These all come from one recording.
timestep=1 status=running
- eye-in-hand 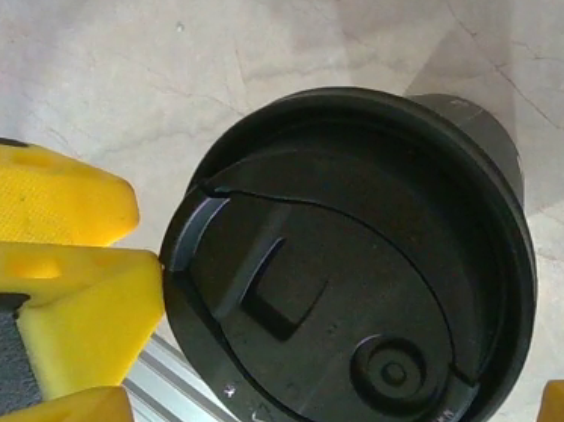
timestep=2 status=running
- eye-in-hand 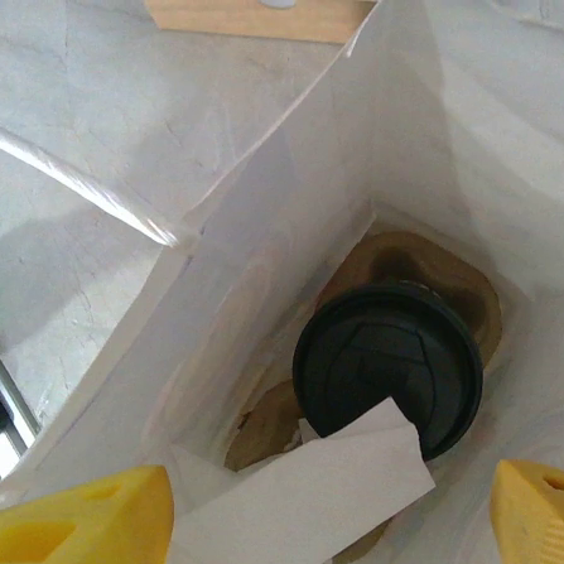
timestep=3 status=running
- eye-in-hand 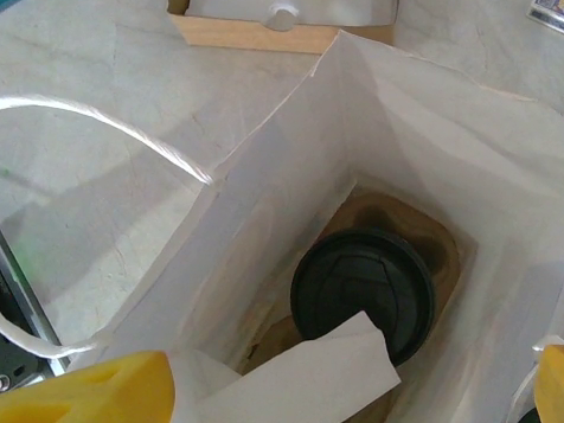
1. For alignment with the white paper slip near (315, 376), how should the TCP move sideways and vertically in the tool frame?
0.7 inches to the left; 4.5 inches down
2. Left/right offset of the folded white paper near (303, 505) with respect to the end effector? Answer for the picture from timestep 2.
0.4 inches to the left
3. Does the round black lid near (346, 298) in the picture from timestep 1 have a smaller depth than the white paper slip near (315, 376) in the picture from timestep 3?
Yes
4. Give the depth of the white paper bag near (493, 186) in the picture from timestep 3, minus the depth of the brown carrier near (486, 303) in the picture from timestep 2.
-3.3 inches
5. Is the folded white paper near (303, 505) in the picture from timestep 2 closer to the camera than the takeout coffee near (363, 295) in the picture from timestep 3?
Yes
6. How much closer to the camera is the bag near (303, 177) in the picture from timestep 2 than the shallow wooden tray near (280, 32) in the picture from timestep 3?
11.3 inches
